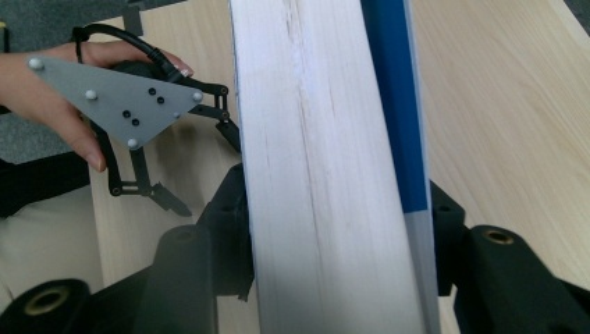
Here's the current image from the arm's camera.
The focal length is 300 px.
Work out how far the spot at pixel (227, 144) is from the camera's viewpoint. Measure in metres. Roughly is fine. Reply in plain English.
About 0.32 m from the camera.
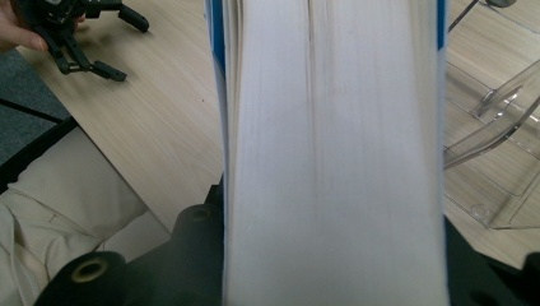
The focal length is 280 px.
Work out how far the spot at pixel (97, 31) is from the camera's viewpoint. Measure in metres. Roughly is fine. Reply in plain English.
About 0.42 m from the camera.
